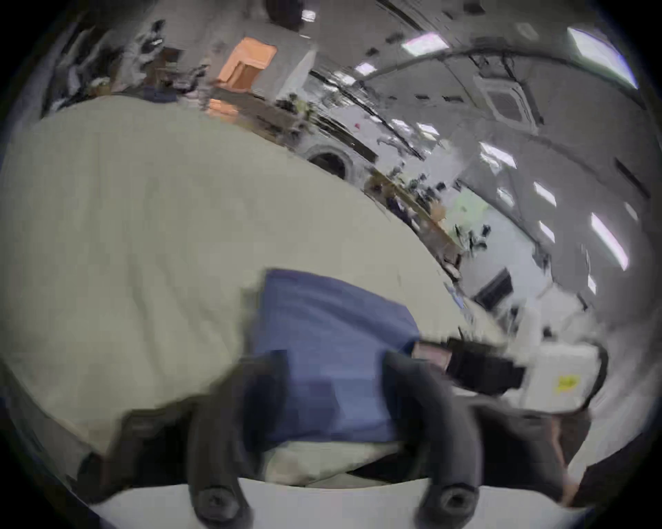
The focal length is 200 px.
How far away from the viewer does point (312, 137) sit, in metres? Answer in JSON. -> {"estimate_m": 1.221}
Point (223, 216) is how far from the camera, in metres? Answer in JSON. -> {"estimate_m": 0.250}
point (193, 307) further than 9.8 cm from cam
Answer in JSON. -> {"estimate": true}
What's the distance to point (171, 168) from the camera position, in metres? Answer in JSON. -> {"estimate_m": 0.240}
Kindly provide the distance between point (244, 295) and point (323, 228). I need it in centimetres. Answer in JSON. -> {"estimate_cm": 26.6}
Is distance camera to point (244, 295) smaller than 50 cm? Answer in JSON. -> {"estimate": true}
